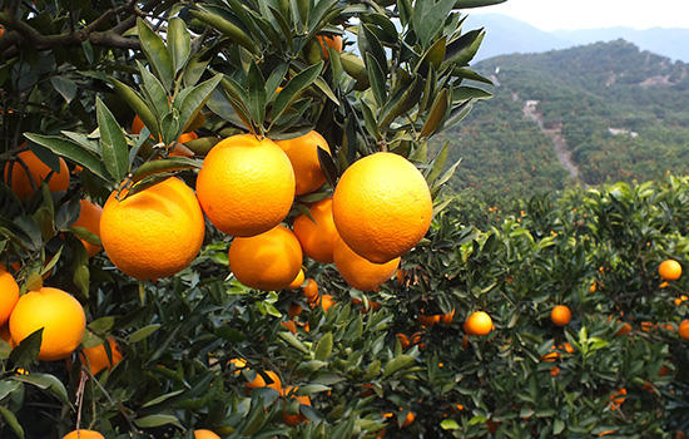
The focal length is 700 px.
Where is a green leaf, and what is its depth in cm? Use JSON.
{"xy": [70, 152], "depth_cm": 52.3}
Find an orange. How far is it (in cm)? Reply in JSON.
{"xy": [382, 207], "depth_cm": 55.2}
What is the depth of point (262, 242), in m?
0.66
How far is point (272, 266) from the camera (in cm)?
65.9
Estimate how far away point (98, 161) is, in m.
0.53
